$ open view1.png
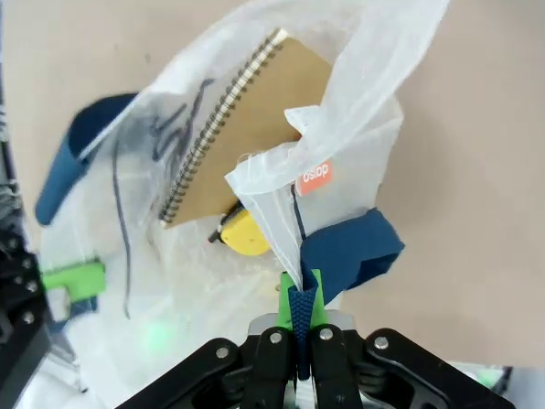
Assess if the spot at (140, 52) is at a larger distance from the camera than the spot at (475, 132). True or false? true
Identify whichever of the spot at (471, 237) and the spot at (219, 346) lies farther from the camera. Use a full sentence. Between the spot at (471, 237) and the spot at (219, 346), the more distant from the lens is the spot at (471, 237).
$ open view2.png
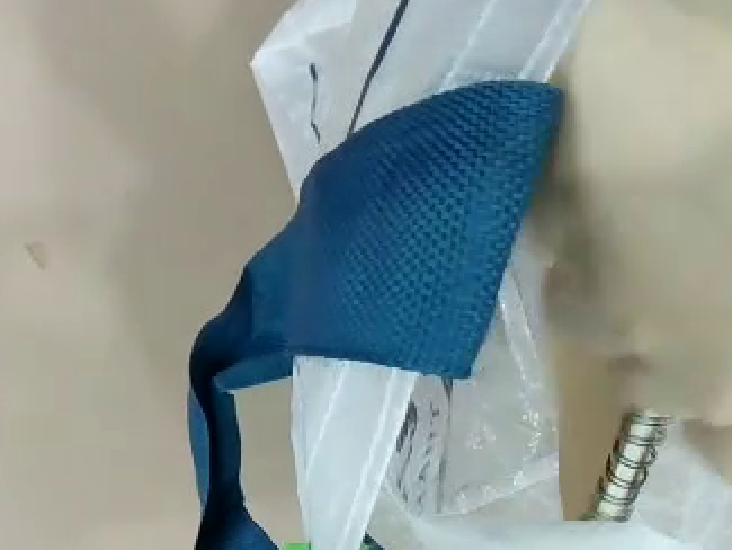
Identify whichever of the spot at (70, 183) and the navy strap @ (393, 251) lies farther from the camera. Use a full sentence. Of the spot at (70, 183) and the navy strap @ (393, 251), the camera is farther from the spot at (70, 183).
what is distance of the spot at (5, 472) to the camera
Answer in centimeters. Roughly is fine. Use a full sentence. Relative to the camera, the spot at (5, 472) sits at a depth of 34cm.
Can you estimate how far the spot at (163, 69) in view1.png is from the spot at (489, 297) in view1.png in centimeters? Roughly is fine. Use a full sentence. A string stretched from the spot at (489, 297) in view1.png to the spot at (163, 69) in view1.png would measure 56cm.
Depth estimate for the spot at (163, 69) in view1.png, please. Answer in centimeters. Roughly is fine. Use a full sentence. The camera is separated from the spot at (163, 69) in view1.png by 38cm.
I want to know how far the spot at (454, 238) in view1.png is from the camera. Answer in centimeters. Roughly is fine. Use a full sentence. The camera sees the spot at (454, 238) in view1.png at a depth of 39cm.
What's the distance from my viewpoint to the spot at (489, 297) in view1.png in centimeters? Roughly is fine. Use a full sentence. From where the picture was taken, the spot at (489, 297) in view1.png is about 41cm away.
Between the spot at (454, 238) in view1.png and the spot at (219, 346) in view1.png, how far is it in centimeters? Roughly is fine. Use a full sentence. A straight line from the spot at (219, 346) in view1.png to the spot at (454, 238) in view1.png would be 38cm long.
